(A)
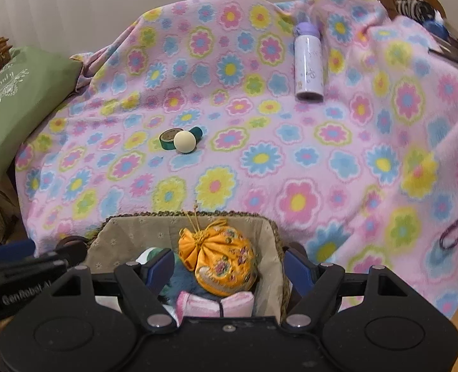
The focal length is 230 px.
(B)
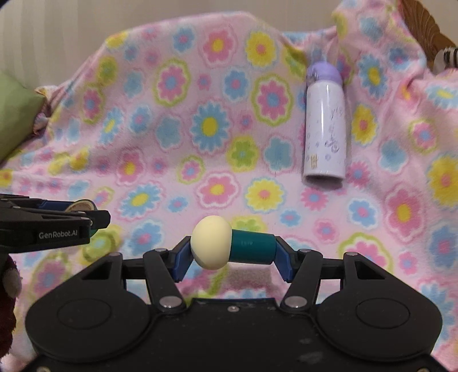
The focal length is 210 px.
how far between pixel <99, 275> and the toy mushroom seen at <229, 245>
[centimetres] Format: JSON {"value_cm": 7.2}
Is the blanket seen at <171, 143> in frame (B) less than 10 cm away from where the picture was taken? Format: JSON {"value": false}
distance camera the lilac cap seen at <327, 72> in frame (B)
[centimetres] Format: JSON {"value_cm": 28.2}
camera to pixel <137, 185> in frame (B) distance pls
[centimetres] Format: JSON {"value_cm": 32.0}
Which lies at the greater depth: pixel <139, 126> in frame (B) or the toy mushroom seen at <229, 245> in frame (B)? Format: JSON {"value": "pixel <139, 126> in frame (B)"}
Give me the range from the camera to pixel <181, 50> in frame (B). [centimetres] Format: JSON {"value_cm": 29.3}
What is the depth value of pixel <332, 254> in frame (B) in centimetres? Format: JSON {"value_cm": 20.1}
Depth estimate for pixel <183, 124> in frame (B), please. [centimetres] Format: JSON {"value_cm": 32.4}
